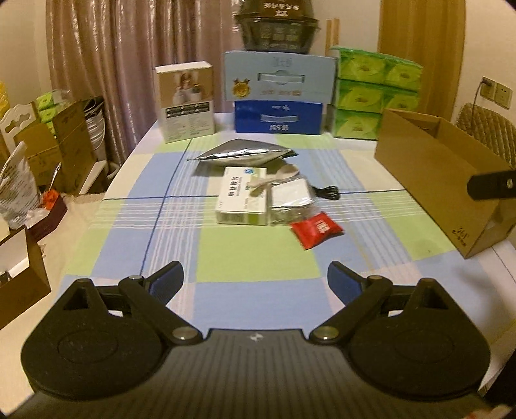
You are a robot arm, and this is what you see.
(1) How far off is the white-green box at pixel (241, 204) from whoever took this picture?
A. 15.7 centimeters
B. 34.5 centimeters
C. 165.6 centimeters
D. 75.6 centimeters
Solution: B
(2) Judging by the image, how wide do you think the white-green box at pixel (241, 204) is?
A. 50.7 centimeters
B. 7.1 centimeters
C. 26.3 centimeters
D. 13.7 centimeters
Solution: B
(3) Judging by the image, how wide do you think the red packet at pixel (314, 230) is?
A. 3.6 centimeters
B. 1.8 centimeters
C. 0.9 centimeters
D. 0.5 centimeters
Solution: A
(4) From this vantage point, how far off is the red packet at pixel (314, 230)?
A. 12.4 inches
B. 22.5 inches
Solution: A
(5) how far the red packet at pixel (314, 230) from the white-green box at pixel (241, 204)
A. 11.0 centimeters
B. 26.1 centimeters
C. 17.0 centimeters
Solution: A
